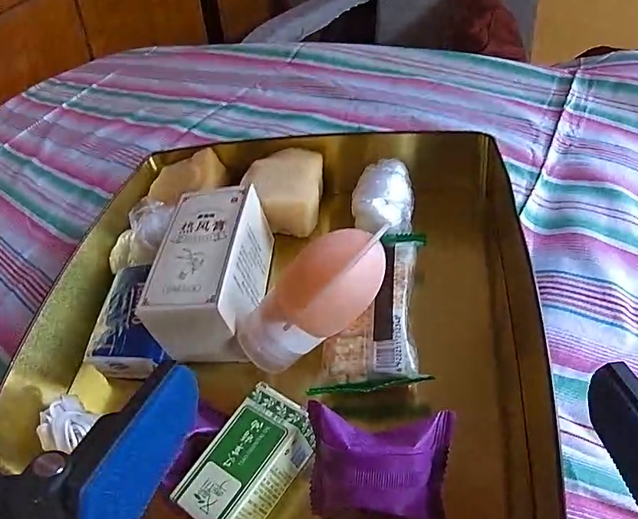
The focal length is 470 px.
Distance, pixel 488,14 to the purple foil packet at 381,466 in centimetres? No need to be exact. Answer in a sentence.
The distance separating pixel 488,14 and the purple foil packet at 381,466 is roughly 90 cm.

what is distance of the shallow gold metal tray at 479,302 to the camera
In centimetres, please. No need to be exact. Answer in a sentence.
The estimated depth of the shallow gold metal tray at 479,302 from the camera is 27 cm.

When you look at this photo, can you tell me which of the two, pixel 279,483 or the purple foil packet at 381,466, is positioned farther away from the camera that took it? Answer in a sentence.
Between pixel 279,483 and the purple foil packet at 381,466, the more distant from the lens is pixel 279,483.

Does pixel 586,512 or pixel 67,104 sit farther from the camera? Answer in a sentence.
From the camera's viewpoint, the farther of pixel 586,512 and pixel 67,104 is pixel 67,104.

Camera distance of pixel 488,14 in centimetres? No need to be exact. Answer in a sentence.
In this image, the depth of pixel 488,14 is roughly 80 cm.

Say the depth of pixel 575,21. In centimetres, please. No need to be exact. Tell me briefly.
From the lens, pixel 575,21 is about 75 cm away.

Work out how far pixel 324,14 is from the camera's viewpoint. In centimetres, please. No need to be exact. Use a full sentence.
The distance from the camera to pixel 324,14 comes out to 84 cm.

